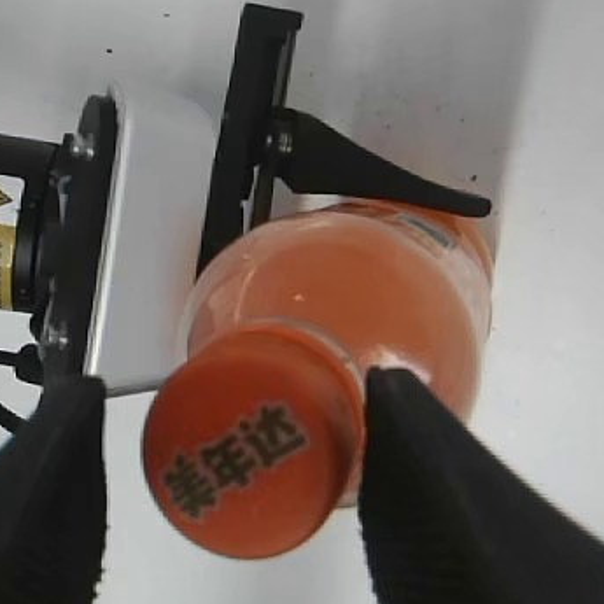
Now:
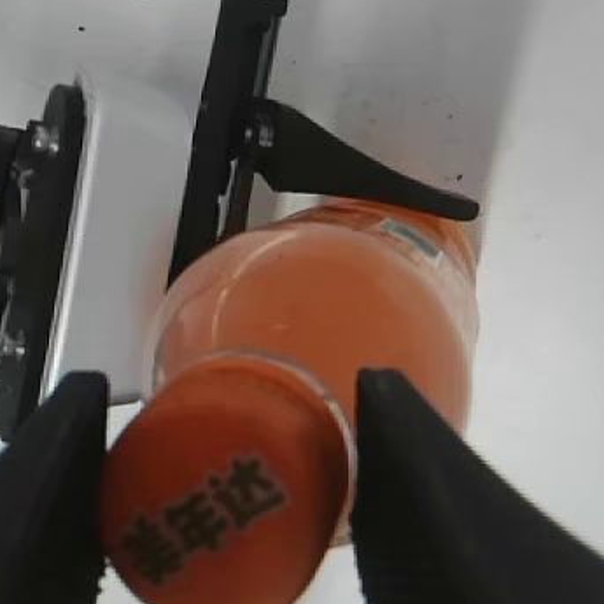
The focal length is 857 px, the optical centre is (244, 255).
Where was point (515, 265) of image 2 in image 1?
[530, 260]
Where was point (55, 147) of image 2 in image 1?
[91, 152]
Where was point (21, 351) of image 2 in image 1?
[64, 340]
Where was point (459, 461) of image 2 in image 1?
on the gripper
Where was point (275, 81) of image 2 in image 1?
[293, 91]
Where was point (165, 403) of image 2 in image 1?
[199, 361]
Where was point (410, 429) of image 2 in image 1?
on the gripper
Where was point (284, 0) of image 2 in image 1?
[299, 15]
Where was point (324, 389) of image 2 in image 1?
[342, 351]
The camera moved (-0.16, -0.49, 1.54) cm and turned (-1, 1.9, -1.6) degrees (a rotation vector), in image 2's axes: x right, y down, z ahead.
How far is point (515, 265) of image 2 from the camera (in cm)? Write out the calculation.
Same point in image 1: (530, 260)
Lens distortion: small
Without the rotation = (530, 260) rotated by (1, -1.9, 1.6) degrees = (499, 253)
Parallax in x = 499 − 515 = -16 px
Pixels from centre = 499 − 244 = 255 px
Depth = (focal length × move right − pixels from centre × move ahead) / parallax = (857 × (-0.16) − 255 × 1.54) / (-16) = (-137.12 − 392.7) / (-16) = -529.82 / (-16) = 33.1 cm
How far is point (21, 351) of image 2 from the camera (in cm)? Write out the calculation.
Same point in image 1: (64, 340)
Lens distortion: small
Without the rotation = (64, 340) rotated by (1, -1.9, 1.6) degrees = (32, 320)
Parallax in y = 320 − 351 = -31 px
Pixels from centre = 320 − 255 = 65 px
Depth = (focal length × move down − pixels from centre × move ahead) / parallax = (857 × (-0.49) − 65 × 1.54) / (-31) = (-419.93 − 100.1) / (-31) = -520.03 / (-31) = 16.8 cm
